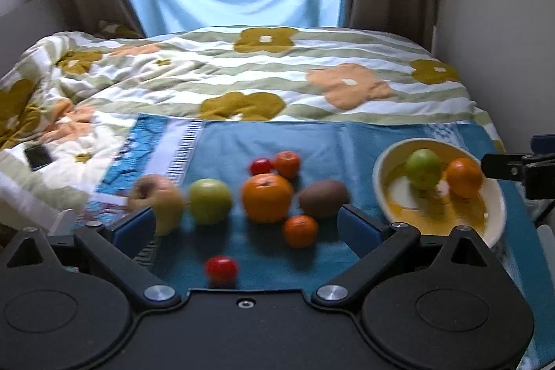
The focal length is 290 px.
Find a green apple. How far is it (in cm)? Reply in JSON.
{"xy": [208, 195], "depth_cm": 32.7}
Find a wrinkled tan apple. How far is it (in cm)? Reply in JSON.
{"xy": [153, 191], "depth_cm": 31.2}
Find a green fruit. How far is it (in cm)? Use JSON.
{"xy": [422, 168], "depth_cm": 32.7}
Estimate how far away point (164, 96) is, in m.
0.98
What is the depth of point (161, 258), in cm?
31.2
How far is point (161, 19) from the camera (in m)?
1.63
